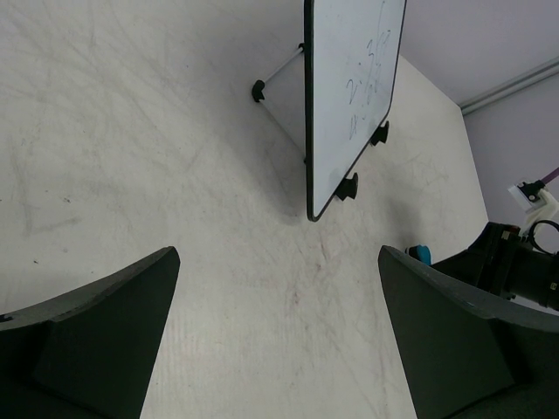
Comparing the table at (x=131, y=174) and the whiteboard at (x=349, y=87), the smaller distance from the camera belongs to the table.
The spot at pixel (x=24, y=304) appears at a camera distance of nineteen centimetres.
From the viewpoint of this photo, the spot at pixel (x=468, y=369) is eight centimetres away.
